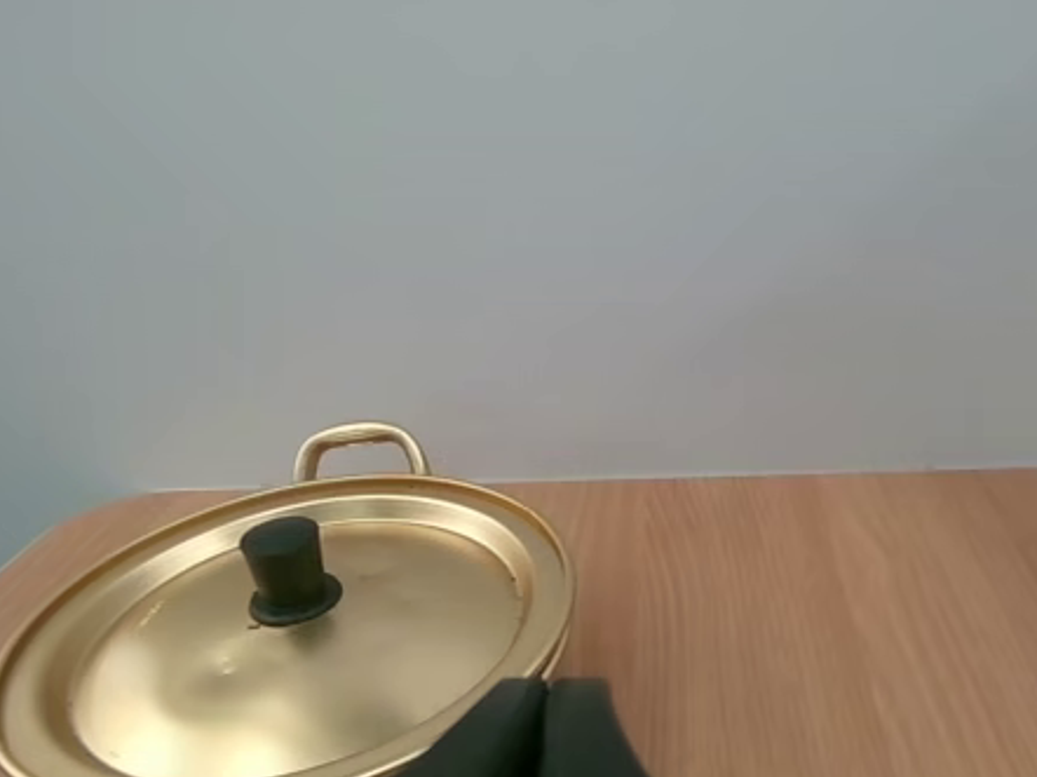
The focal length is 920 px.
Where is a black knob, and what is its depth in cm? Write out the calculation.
Position in the image: (289, 573)
Edges: (283, 517), (299, 623)
Size in the image = sqrt((299 - 283)**2 + (623 - 517)**2) = 107 px
Real size ~ 3.1 cm
Depth = focal length * real size / size in the image = 920 * 3.1 / 107 = 26.7 cm
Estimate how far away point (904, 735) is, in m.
0.319
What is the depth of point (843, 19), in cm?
39.1
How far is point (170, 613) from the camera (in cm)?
27.8
